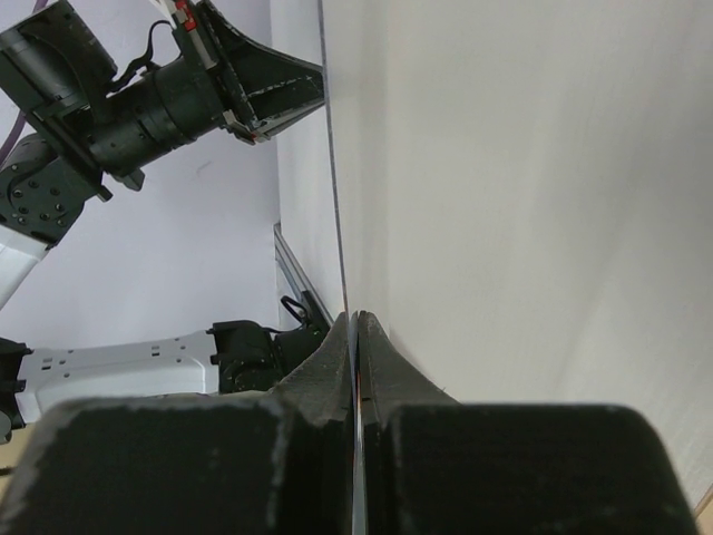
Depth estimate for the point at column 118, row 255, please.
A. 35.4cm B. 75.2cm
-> B
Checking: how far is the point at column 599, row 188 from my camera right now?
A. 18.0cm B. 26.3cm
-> A
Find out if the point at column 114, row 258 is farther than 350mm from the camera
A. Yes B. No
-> A
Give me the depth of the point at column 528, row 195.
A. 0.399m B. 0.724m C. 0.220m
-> C
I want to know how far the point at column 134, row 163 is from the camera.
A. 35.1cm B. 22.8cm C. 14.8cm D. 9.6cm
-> A
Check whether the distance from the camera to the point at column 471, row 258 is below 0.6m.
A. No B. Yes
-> B
